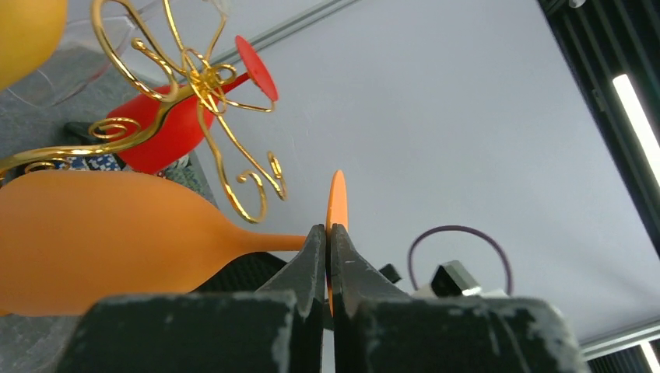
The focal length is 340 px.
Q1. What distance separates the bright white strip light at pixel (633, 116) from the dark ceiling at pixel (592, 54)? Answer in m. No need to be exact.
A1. 0.50

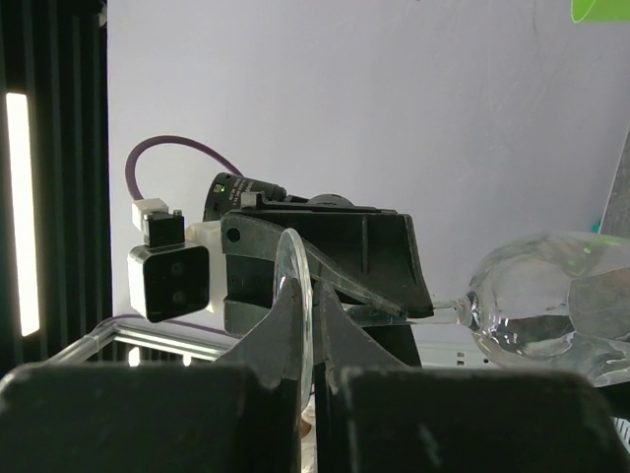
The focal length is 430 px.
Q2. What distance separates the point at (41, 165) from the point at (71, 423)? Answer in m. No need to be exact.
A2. 2.45

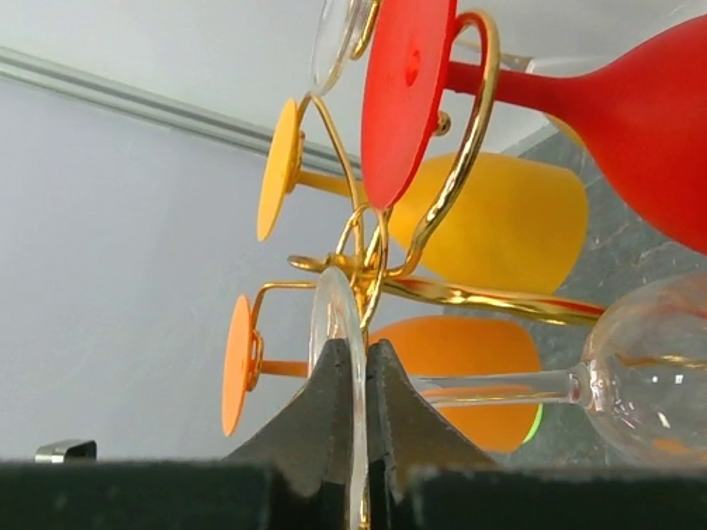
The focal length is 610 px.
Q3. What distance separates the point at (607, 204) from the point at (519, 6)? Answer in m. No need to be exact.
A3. 0.20

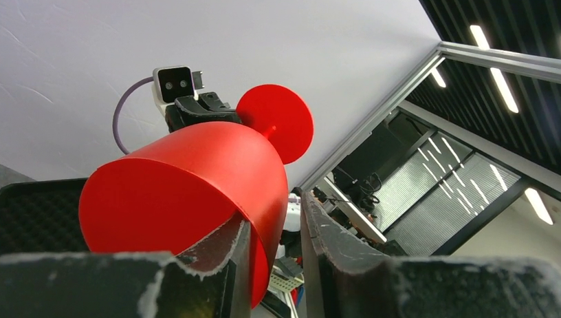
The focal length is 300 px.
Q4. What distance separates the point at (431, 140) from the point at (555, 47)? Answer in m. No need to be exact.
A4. 2.32

